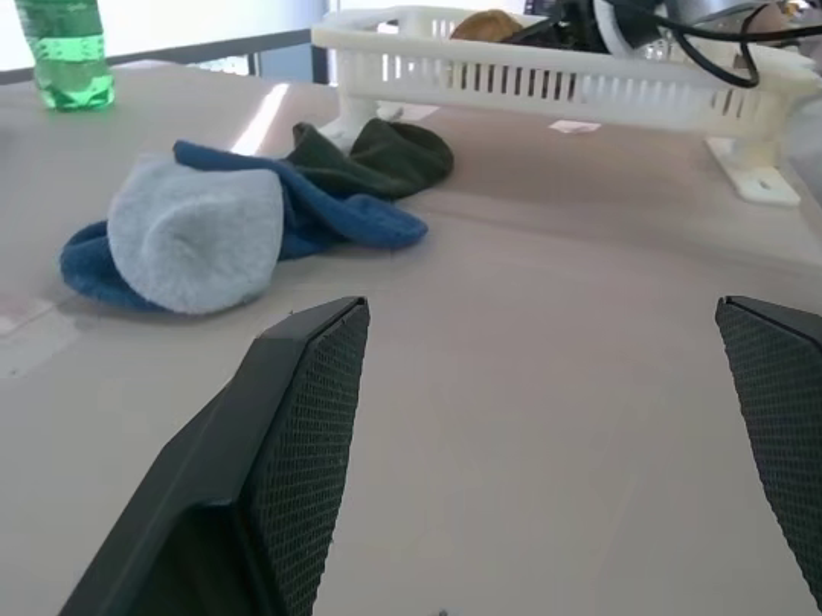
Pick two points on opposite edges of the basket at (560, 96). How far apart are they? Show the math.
Real size ≈ 30.9 cm
Edges: (335, 65), (783, 127)
Size in pixels = √((783 − 335)² + (127 − 65)²) = 452 px
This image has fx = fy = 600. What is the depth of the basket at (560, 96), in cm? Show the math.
Depth = focal length × real size ÷ size in pixels = 600 × 30.9 ÷ 452 = 41.0 cm
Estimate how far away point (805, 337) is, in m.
0.08
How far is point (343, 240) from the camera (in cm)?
34.3
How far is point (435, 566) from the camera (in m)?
0.17
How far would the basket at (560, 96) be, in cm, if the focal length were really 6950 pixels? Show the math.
Depth = focal length × real size ÷ size in pixels = 6950 × 30.9 ÷ 452 = 475.1 cm
